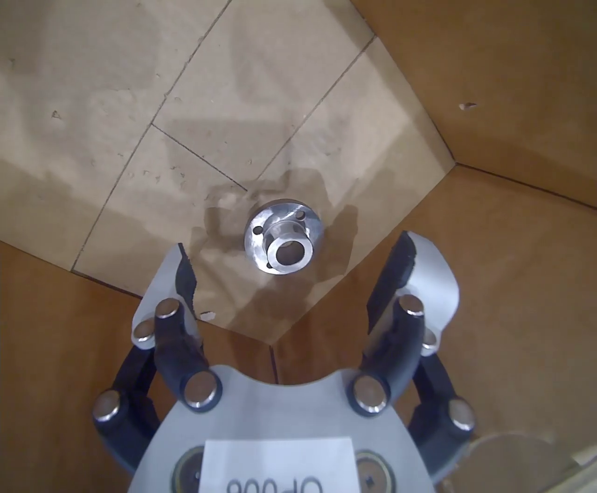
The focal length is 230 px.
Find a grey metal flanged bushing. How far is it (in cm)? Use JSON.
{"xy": [285, 233], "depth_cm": 13.4}
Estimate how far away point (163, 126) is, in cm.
11.2
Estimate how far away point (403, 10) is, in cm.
8.7
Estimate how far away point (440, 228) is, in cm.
15.3
